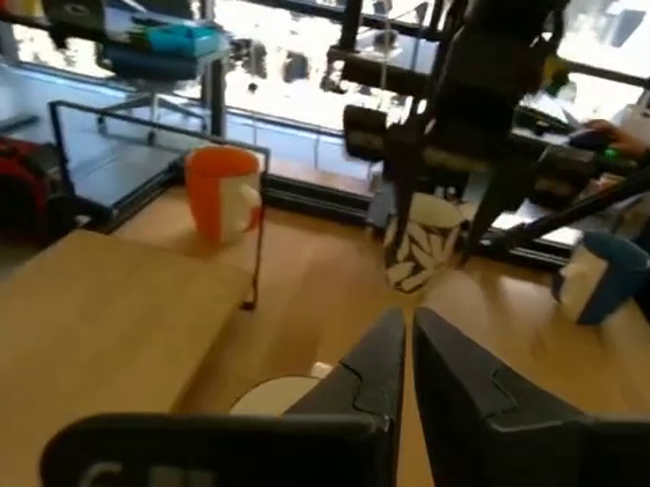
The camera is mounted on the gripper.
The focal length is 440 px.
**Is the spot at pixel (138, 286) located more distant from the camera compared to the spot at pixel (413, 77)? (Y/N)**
N

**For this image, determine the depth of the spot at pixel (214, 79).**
214.0 cm

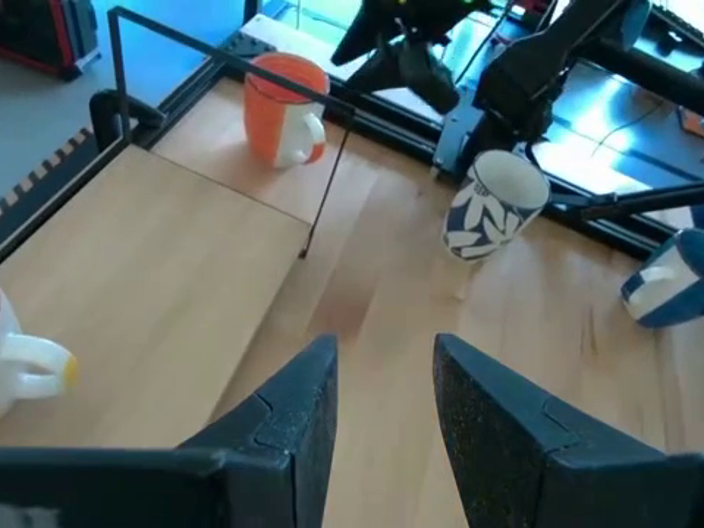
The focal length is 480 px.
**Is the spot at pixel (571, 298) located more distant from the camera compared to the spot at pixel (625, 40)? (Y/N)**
N

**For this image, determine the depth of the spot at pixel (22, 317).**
33.1 cm

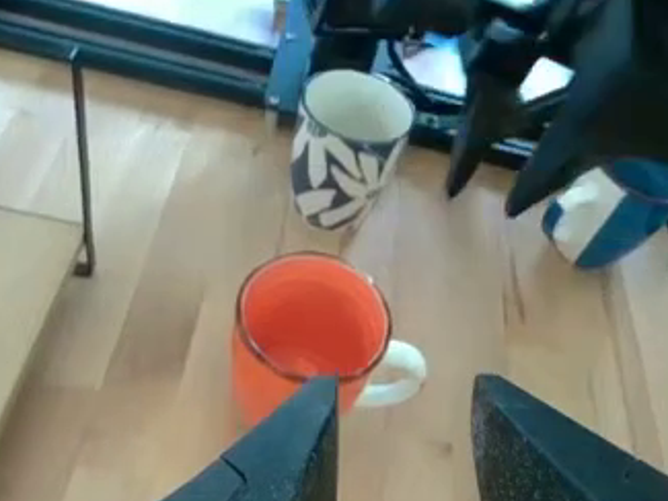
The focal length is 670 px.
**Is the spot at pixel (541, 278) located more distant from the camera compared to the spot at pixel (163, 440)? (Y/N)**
Y

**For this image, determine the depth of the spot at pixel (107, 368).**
42.8 cm

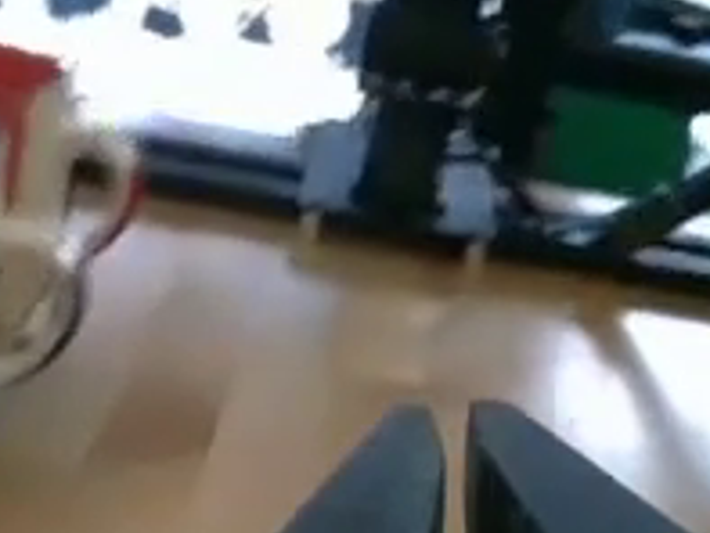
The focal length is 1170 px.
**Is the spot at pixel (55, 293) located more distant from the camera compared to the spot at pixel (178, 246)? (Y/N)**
N

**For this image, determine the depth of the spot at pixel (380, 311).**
65.8 cm

